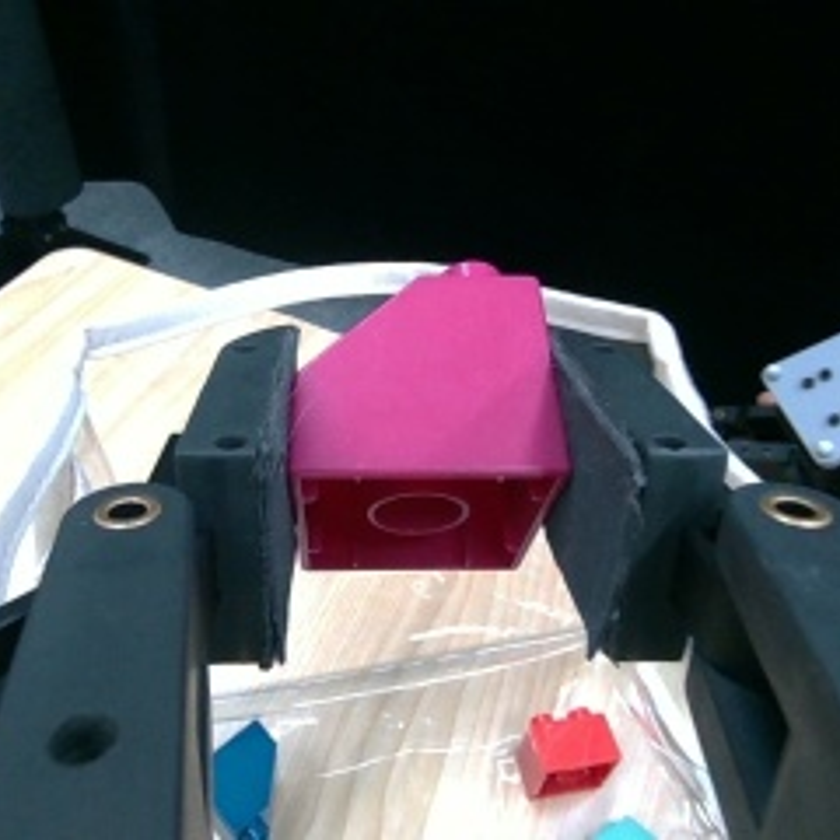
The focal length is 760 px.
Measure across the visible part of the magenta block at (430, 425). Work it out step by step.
Actual size ≈ 4.9 cm
Edges: (430, 278), (430, 568)
Size in pixels = 568 − 278 = 290 px
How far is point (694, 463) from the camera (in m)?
0.081
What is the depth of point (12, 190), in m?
1.459
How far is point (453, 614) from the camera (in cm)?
36.8
